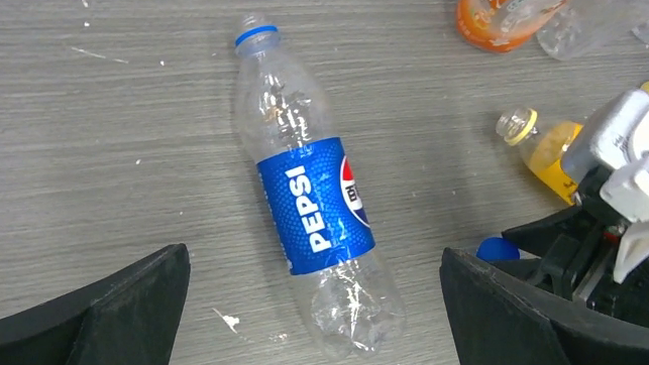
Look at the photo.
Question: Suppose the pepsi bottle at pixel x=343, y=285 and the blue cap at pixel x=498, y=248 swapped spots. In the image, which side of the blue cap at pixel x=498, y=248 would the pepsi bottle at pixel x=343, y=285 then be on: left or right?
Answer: right

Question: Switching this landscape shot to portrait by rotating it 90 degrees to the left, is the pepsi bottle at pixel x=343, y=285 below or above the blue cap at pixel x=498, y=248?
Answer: below

